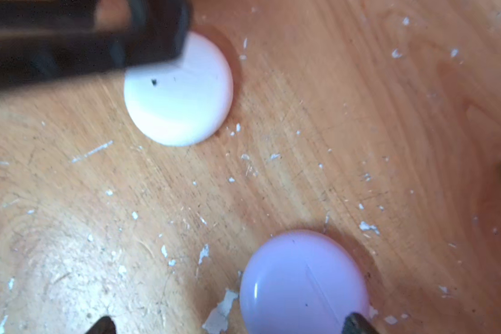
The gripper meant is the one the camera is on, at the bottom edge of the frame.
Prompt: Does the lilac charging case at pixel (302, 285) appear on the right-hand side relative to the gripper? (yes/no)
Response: Yes

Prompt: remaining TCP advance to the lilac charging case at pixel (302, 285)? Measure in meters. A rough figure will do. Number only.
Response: 0.02

